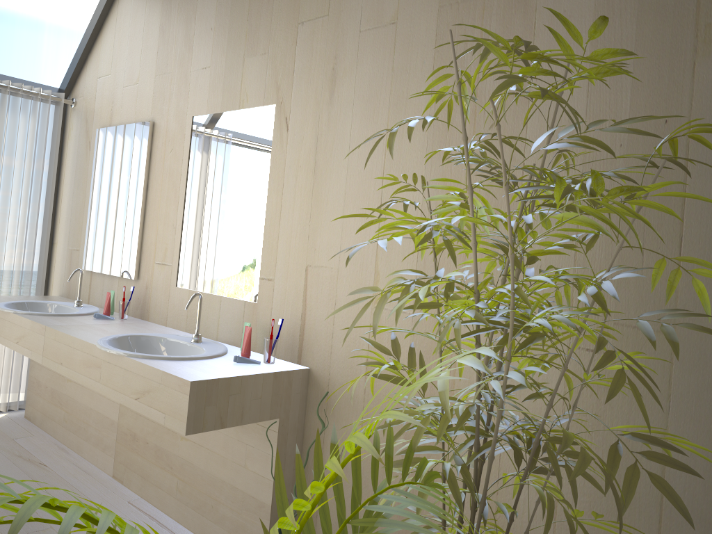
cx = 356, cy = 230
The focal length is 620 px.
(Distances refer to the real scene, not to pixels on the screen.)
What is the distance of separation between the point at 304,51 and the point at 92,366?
154 cm

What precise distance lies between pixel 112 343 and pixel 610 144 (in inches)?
81.3

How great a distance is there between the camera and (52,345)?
2750 millimetres

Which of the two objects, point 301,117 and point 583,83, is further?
point 301,117

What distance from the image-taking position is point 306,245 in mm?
2458

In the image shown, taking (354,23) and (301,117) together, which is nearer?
(354,23)

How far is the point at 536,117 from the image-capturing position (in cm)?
183

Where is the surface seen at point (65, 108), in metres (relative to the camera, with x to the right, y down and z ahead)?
(-1.97, -0.82, 4.18)

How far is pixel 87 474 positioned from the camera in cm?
310

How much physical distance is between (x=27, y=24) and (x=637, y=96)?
45.9ft

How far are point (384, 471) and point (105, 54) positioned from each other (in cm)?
309

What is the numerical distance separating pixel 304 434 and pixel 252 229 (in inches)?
35.2

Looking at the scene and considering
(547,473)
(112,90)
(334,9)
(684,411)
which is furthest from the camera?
(112,90)

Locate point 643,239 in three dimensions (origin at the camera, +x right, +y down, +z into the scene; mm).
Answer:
(746, 25, 1596)

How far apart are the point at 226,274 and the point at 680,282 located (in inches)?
74.8

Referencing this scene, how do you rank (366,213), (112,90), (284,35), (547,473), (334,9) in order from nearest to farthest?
(547,473) → (366,213) → (334,9) → (284,35) → (112,90)

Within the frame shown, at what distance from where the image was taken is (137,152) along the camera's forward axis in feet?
11.2

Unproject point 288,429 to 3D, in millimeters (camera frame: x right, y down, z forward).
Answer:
(-255, 751, 2319)

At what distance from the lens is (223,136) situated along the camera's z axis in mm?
2920

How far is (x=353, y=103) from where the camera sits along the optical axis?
7.71 ft

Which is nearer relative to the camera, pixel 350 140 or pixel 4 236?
pixel 350 140

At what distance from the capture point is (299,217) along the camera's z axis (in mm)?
2503

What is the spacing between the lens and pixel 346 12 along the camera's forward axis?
7.93 ft
